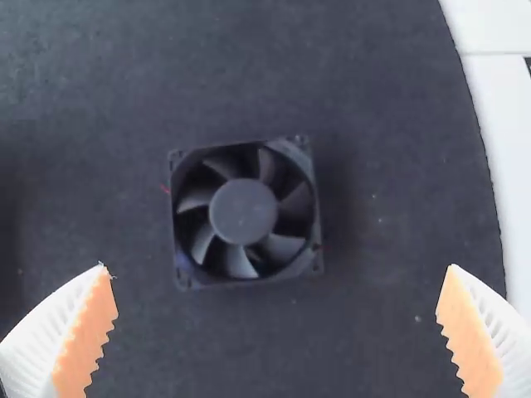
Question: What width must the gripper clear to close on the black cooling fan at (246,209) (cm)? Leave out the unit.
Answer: 9.3

